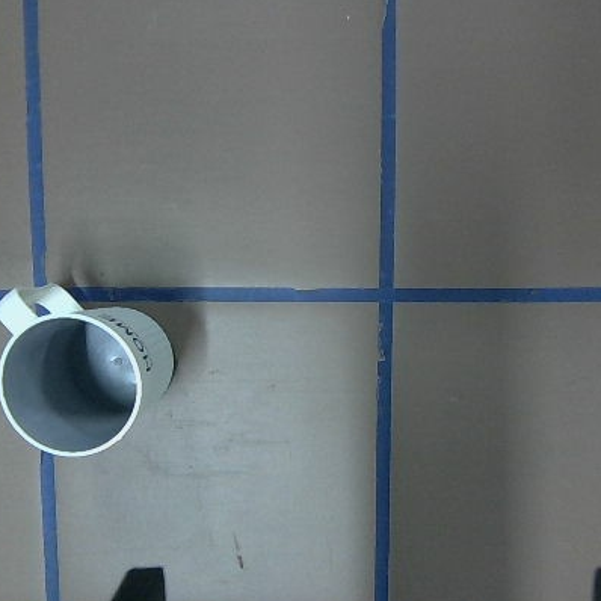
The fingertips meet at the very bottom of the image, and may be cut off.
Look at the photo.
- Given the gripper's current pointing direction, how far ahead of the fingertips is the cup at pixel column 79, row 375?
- About 33.4 cm, forward only.
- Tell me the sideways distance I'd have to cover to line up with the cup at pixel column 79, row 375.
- 18.5 cm to the left.
